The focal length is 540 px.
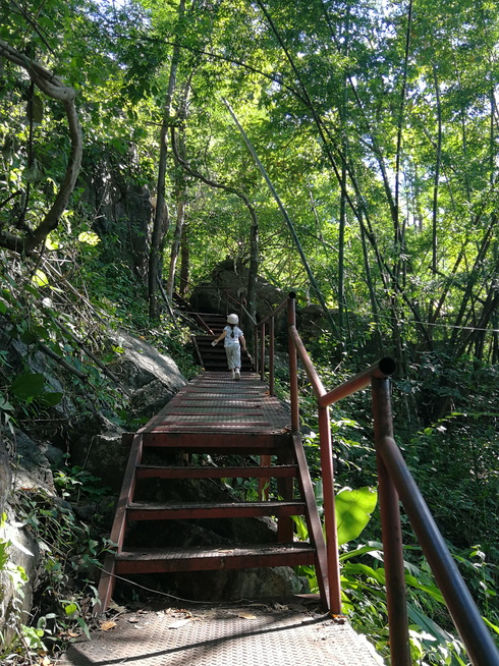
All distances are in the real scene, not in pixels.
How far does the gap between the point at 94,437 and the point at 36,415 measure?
37 centimetres

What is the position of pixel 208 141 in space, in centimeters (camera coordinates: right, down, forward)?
(-111, -519, 1432)

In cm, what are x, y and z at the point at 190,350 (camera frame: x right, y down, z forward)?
(-123, 36, 1138)

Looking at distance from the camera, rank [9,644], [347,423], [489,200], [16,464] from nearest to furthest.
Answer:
[9,644] → [16,464] → [347,423] → [489,200]

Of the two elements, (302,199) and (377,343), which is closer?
(377,343)

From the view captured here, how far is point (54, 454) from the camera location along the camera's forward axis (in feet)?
11.0

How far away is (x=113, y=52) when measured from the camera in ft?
21.7

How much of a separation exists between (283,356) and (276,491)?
668cm

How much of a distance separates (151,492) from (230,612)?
1210mm

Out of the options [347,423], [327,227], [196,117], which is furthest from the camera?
[327,227]

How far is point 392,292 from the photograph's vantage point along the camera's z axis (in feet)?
26.3

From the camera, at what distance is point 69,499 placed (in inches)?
124

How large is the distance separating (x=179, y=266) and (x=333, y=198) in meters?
8.11

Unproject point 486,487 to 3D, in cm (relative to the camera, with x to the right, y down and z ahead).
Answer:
(266, 173, 608)

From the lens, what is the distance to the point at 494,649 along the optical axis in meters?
0.81

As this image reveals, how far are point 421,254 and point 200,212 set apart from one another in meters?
7.26

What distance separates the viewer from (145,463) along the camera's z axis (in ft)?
11.6

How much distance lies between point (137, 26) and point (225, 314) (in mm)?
9035

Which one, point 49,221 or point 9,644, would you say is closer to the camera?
point 9,644

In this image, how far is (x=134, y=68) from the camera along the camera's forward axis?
203 inches

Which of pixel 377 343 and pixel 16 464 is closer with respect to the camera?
pixel 16 464

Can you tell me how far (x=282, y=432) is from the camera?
3304 mm

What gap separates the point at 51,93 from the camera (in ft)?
8.06
